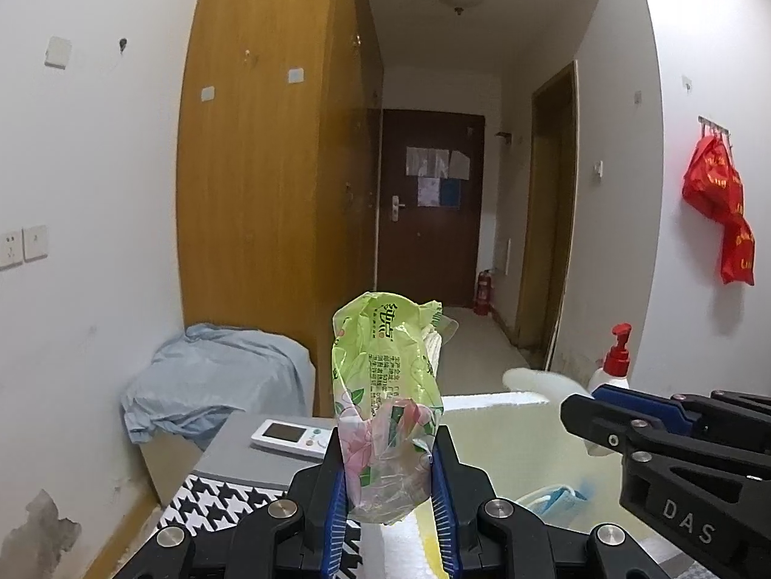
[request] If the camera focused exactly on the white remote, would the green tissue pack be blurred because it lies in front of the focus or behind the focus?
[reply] In front of the focus.
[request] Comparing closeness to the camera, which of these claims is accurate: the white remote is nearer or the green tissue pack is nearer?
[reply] The green tissue pack is nearer.
